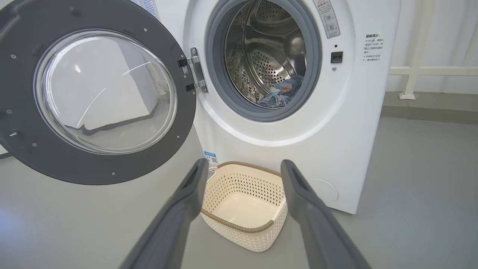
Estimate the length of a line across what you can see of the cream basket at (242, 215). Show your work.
Physical span ≈ 22.4 cm
Edges: (235, 243), (255, 165)
Span in the image = √((255 − 235)² + (243 − 165)²) = 81 px
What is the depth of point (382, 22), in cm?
27.5
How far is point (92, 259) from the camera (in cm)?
52.5
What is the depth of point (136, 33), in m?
0.39
